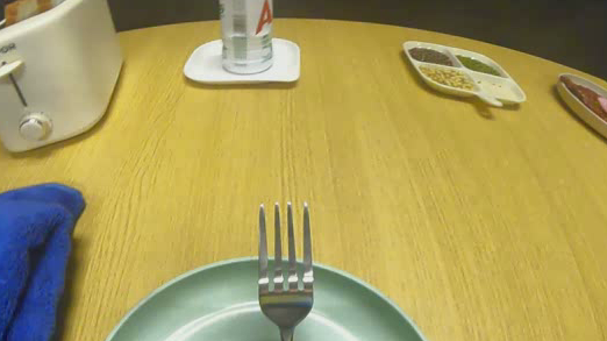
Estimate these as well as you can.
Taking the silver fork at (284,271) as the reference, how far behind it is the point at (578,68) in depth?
about 49.6 cm
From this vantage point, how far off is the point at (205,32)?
about 55.4 cm
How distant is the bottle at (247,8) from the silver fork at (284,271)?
about 34.4 cm
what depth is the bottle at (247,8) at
about 37.8 cm
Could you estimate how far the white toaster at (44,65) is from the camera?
about 26.4 cm
